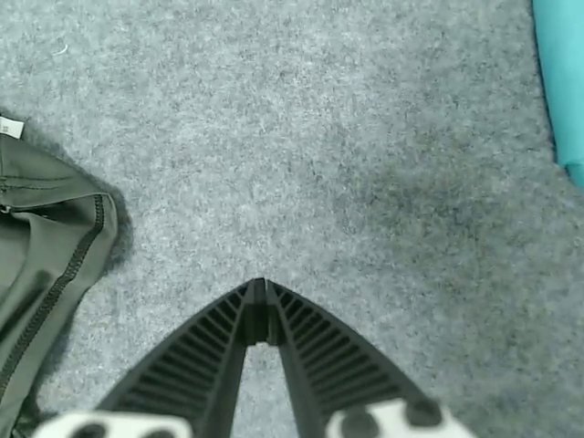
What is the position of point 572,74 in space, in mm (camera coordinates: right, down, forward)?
(153, -79, 224)

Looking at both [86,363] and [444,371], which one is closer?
[444,371]

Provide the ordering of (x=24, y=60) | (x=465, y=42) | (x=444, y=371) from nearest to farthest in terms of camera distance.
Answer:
(x=444, y=371) < (x=465, y=42) < (x=24, y=60)

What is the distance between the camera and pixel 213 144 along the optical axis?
0.26 m

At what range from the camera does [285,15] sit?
265mm

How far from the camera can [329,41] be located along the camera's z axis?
259 mm

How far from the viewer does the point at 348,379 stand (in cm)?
8.8

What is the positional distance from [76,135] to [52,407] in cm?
16.9

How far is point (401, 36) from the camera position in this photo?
0.25 m

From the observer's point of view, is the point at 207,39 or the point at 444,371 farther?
the point at 207,39

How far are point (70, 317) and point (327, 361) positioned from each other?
217mm

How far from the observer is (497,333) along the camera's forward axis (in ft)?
0.74

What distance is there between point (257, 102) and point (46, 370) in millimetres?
209

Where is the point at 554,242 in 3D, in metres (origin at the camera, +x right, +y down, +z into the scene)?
(0.145, 0.012, 0.228)

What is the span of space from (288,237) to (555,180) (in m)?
0.15

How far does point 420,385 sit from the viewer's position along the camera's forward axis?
226mm

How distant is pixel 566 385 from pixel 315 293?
5.53 inches

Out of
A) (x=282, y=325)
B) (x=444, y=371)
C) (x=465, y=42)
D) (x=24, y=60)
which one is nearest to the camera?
(x=282, y=325)

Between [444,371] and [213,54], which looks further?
[213,54]

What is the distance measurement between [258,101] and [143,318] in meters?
0.15

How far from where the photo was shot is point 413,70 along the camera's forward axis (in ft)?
0.82

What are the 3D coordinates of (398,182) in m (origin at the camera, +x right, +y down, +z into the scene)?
(0.063, -0.021, 0.241)

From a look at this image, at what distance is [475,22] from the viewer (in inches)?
9.80
